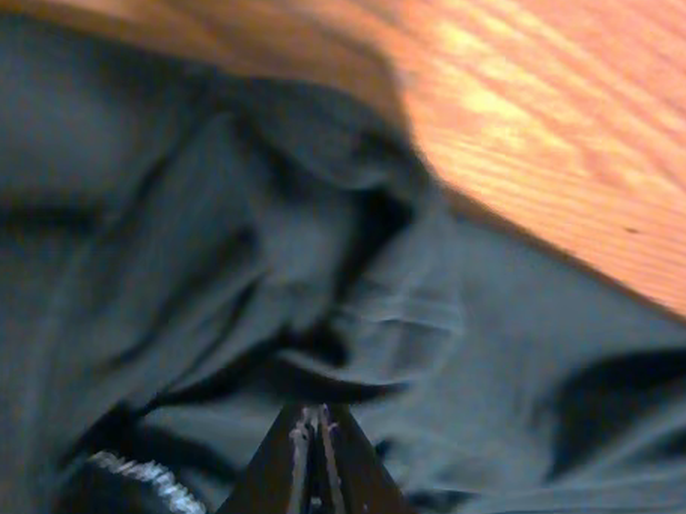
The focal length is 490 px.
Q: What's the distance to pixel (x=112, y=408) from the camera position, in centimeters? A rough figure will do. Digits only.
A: 17
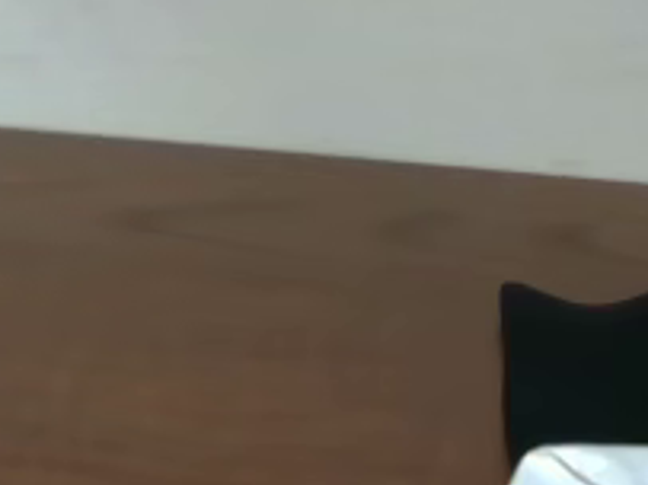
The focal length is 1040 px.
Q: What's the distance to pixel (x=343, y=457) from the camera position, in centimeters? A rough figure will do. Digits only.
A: 38
